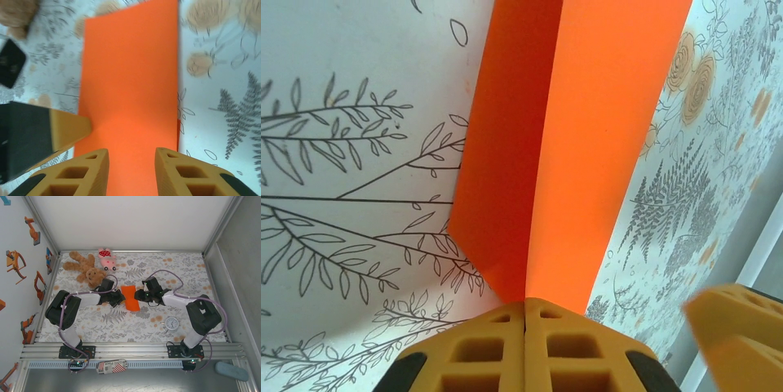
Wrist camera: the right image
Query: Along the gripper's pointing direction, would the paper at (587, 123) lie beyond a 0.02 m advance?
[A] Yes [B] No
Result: [A]
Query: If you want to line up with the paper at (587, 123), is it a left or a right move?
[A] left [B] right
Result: [B]
